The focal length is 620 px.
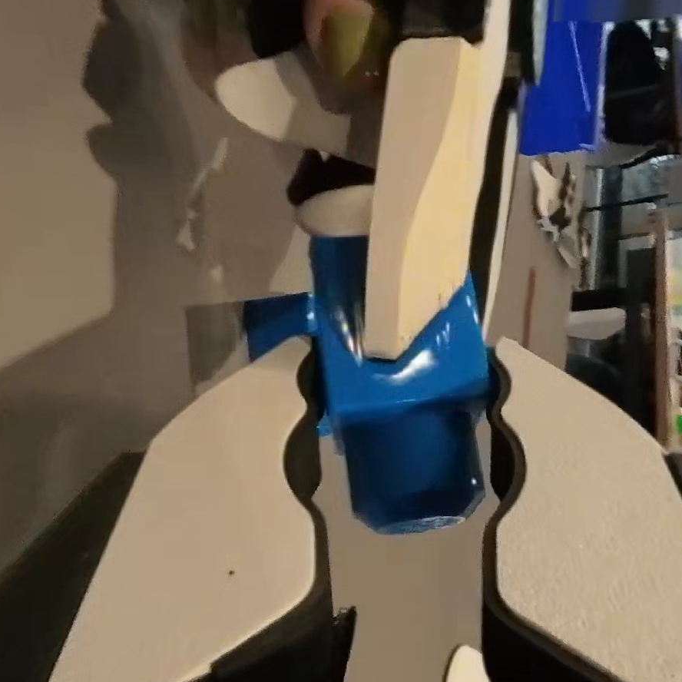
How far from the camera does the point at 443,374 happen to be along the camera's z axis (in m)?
0.115

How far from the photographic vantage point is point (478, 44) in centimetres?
11.3

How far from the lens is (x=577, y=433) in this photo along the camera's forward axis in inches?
3.61

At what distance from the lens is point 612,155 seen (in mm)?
3243

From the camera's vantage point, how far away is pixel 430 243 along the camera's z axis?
0.112 m

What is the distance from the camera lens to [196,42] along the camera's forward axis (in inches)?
7.07

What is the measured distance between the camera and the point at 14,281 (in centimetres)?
18.3
